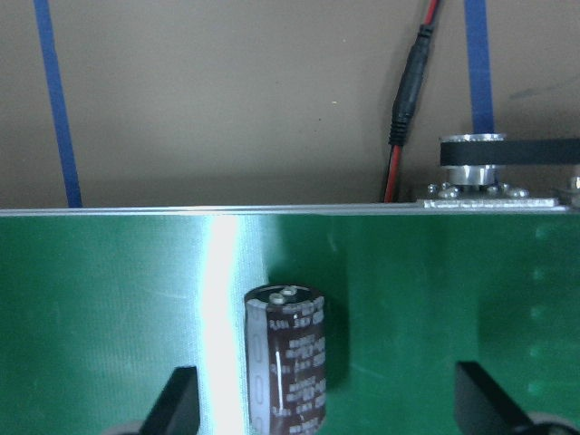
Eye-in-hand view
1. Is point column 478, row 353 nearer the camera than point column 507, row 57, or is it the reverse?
point column 478, row 353
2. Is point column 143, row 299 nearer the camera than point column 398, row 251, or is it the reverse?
point column 398, row 251
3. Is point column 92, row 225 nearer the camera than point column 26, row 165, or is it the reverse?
point column 92, row 225
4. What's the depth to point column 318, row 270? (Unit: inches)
6.8 inches
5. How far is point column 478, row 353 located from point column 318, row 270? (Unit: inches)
2.8 inches
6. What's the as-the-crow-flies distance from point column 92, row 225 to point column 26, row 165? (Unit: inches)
4.6 inches
